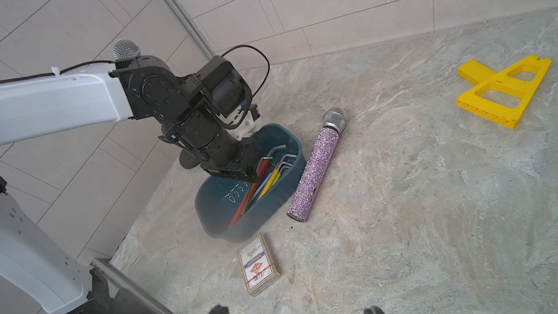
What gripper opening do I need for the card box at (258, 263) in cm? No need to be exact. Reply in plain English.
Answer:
That'd be about 6 cm.
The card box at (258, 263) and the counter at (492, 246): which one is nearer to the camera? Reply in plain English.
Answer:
The counter is closest.
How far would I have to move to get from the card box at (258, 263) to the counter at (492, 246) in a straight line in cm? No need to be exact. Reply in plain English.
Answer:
35 cm
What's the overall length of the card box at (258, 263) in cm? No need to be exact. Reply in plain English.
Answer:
around 9 cm
